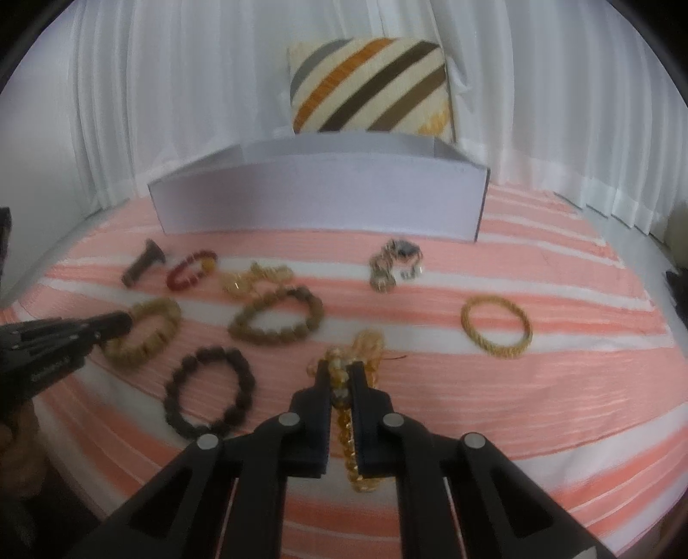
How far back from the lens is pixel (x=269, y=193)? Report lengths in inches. 12.0 inches from the camera.
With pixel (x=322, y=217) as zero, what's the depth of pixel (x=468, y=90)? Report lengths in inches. It's 4.1 inches farther away.
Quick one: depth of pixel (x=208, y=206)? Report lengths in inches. About 12.9 inches from the camera.
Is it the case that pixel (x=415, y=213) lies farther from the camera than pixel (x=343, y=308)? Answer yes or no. yes
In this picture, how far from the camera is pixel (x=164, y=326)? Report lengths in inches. I'd estimate 8.1 inches.
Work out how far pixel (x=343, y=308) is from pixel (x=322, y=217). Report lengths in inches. Around 5.8 inches, point to point.
